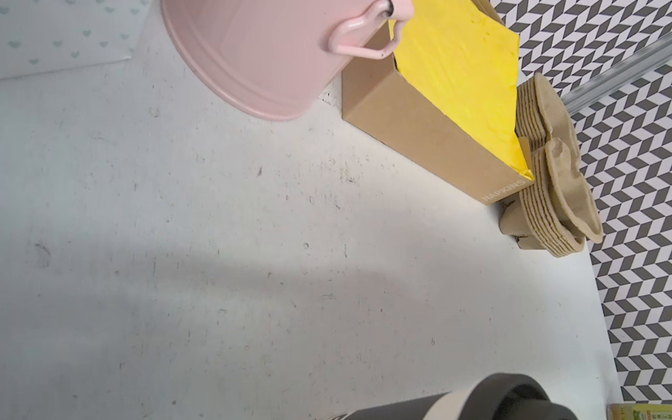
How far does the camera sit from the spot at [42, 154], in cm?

Approximately 15.9 cm

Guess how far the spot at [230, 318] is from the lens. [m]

Approximately 0.172 m

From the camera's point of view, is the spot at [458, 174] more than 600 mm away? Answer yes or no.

No

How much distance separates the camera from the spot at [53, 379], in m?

Approximately 0.133 m

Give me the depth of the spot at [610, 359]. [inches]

Approximately 18.5 in

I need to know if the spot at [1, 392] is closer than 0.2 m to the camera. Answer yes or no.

Yes

